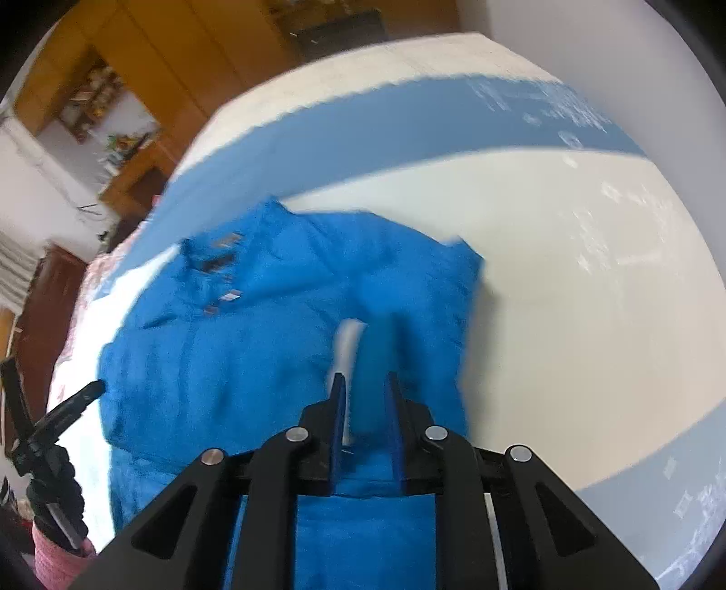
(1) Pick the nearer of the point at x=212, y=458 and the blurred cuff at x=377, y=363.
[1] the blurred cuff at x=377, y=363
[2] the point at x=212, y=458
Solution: [2]
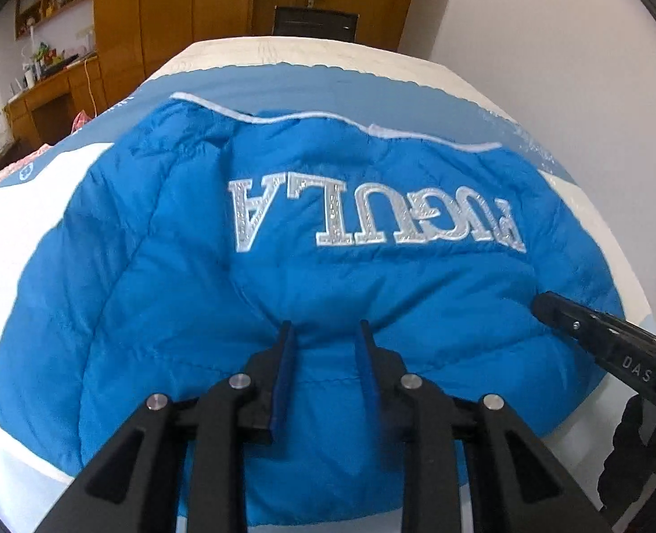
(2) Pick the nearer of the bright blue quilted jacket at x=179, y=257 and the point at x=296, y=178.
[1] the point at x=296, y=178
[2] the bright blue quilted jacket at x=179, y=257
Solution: [2]
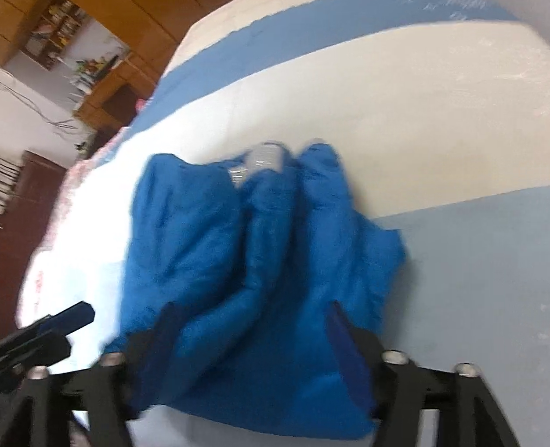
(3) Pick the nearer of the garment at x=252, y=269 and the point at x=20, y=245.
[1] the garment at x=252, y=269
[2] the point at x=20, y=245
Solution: [1]
